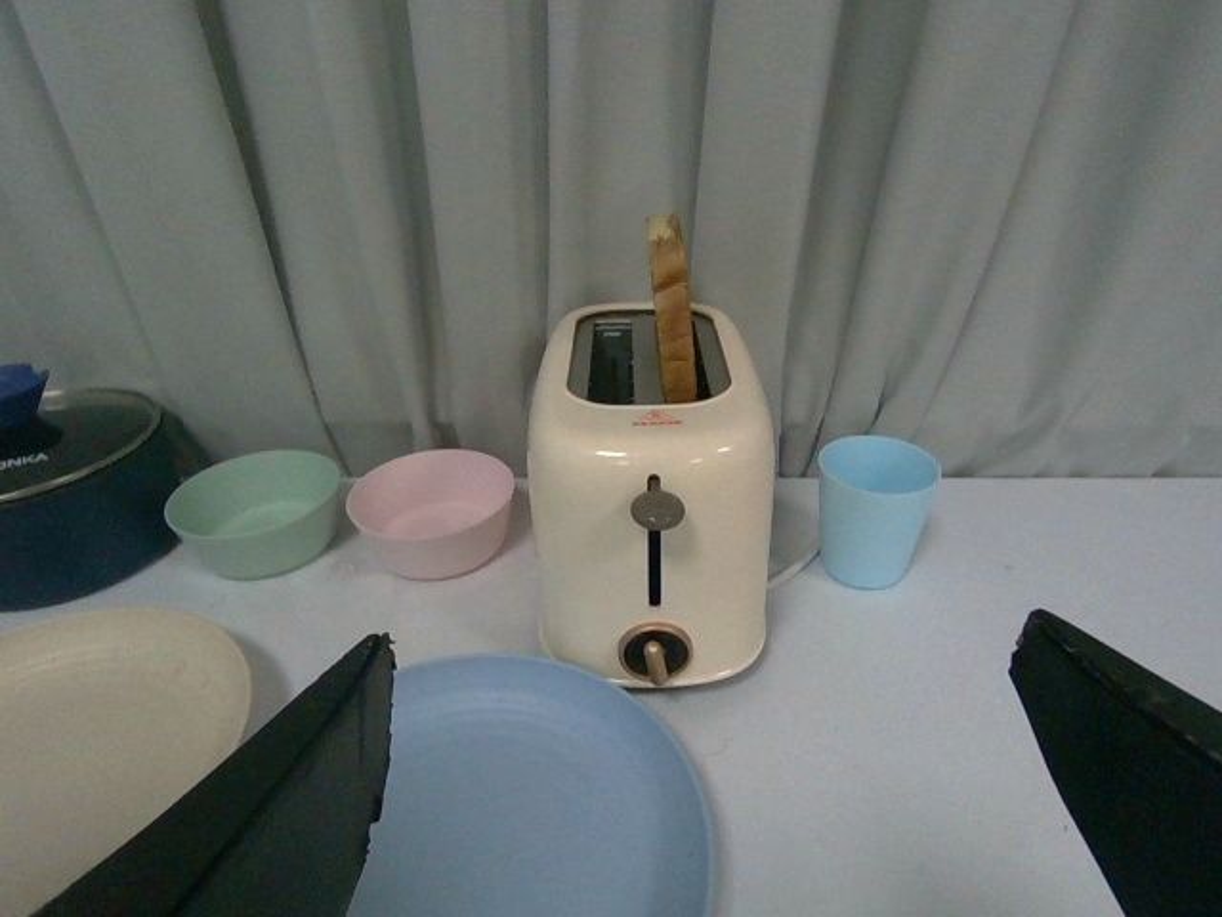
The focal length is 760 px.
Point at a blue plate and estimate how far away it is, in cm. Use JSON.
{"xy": [537, 786], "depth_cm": 37.8}
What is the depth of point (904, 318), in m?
0.530
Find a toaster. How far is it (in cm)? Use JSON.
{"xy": [594, 507], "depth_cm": 36.9}
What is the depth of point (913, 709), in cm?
42.2
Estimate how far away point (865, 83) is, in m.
0.466
